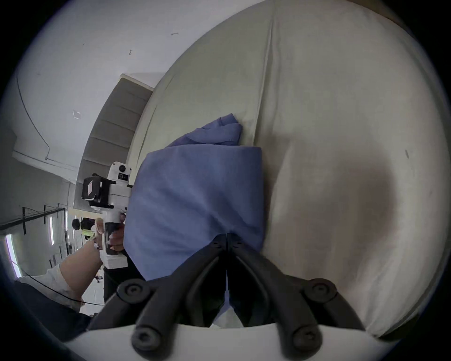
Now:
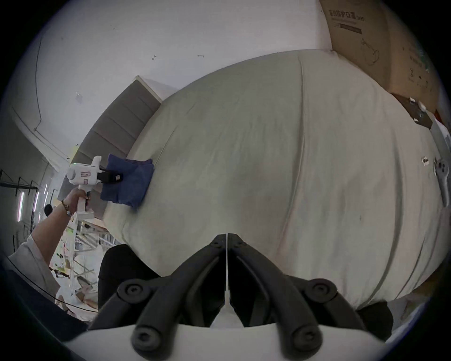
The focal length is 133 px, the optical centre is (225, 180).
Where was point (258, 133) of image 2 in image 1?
[219, 72]
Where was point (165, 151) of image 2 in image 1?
[149, 132]
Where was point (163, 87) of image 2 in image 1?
[151, 75]
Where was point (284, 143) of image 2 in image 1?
[248, 67]
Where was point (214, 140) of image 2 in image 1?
[180, 101]
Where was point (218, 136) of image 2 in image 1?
[184, 96]
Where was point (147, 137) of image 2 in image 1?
[141, 126]
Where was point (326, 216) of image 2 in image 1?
[335, 157]
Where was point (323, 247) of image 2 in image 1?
[335, 231]
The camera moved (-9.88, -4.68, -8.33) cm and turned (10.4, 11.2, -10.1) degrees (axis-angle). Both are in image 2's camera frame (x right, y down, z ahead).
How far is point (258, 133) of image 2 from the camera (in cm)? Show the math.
Same point in image 1: (219, 72)
Lens distortion: too large to triangulate
Depth by eye: about 30.4 cm
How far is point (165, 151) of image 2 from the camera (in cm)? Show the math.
Same point in image 1: (149, 132)
Lens distortion: too large to triangulate
Depth by eye: about 47.3 cm
